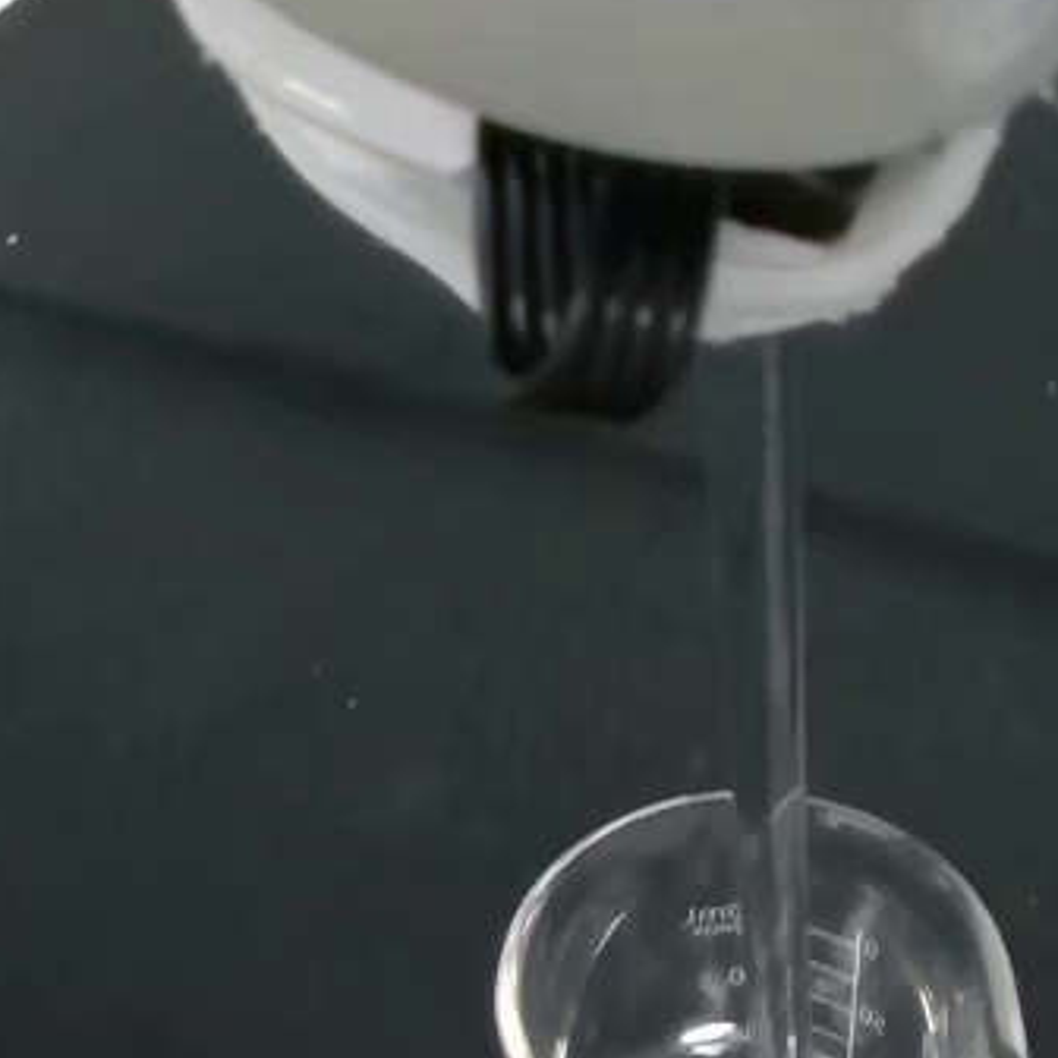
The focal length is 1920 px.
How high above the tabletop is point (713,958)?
around 6.4 cm
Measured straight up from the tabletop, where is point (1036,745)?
around 0.0 cm
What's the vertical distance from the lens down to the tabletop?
around 31.0 cm
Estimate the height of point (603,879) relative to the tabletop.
around 9.1 cm
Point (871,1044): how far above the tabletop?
around 5.2 cm
